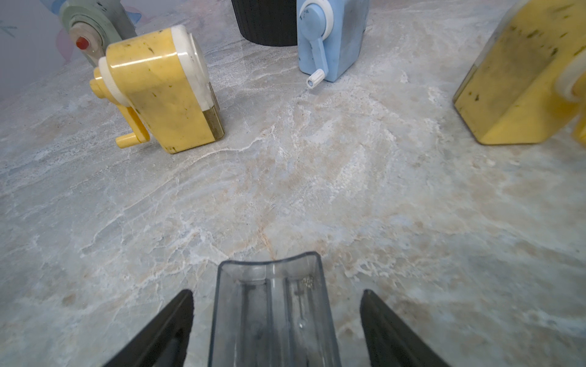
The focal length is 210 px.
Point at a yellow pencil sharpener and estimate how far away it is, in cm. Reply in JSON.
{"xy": [151, 75], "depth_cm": 15.1}
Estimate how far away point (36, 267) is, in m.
0.155
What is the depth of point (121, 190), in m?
0.187
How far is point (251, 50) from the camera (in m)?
0.310
